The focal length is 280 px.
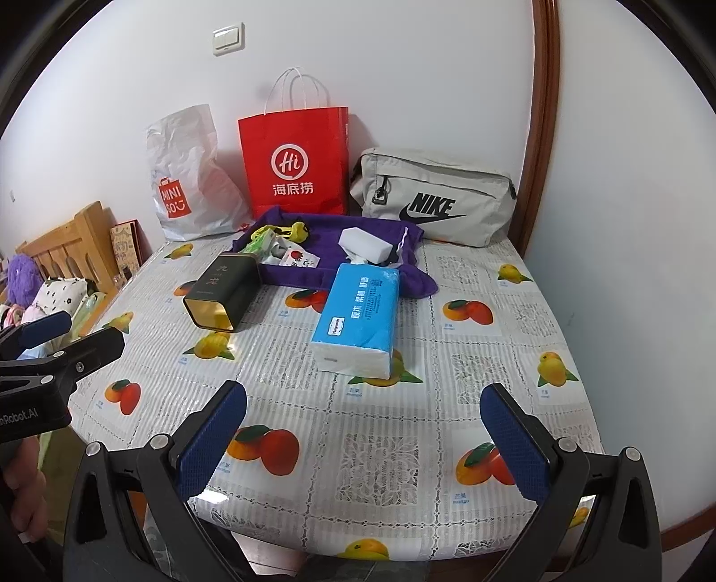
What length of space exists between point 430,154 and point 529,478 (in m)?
0.631

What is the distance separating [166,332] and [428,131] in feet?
2.351

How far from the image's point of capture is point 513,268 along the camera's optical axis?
0.512m

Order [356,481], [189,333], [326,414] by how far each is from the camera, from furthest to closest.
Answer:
[189,333], [326,414], [356,481]

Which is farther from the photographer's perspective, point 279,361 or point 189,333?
point 189,333

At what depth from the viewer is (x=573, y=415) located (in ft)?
0.866

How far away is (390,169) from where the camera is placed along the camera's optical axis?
0.532 meters

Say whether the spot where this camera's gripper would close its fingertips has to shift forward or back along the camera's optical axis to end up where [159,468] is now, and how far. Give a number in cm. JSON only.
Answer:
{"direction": "back", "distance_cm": 7.9}

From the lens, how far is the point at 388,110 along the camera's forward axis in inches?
21.74

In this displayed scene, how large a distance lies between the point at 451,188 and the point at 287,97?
463mm

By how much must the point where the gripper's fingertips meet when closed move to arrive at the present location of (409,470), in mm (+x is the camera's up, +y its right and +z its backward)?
(-129, 44, -108)

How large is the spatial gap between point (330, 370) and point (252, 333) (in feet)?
0.451

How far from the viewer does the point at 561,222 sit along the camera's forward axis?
531mm

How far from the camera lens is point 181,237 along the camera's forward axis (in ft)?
1.914

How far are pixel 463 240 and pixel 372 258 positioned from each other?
0.242 m

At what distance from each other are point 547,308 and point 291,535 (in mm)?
512

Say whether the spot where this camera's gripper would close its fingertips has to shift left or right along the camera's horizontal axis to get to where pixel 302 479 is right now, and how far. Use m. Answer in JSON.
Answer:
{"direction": "left", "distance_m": 0.062}

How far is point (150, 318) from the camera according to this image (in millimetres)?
391

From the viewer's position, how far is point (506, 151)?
0.591 metres

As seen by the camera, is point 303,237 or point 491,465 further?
point 303,237

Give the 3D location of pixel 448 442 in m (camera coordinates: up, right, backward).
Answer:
(-0.148, 0.091, -0.259)

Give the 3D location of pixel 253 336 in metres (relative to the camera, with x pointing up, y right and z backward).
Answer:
(-0.047, -0.159, -0.374)

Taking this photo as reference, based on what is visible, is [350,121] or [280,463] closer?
[280,463]

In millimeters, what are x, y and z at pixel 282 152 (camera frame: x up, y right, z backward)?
(331, -177, -517)

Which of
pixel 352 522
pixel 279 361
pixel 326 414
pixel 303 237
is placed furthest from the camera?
pixel 303 237

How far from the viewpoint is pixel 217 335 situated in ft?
1.224

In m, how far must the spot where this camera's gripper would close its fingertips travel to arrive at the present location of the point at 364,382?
0.199
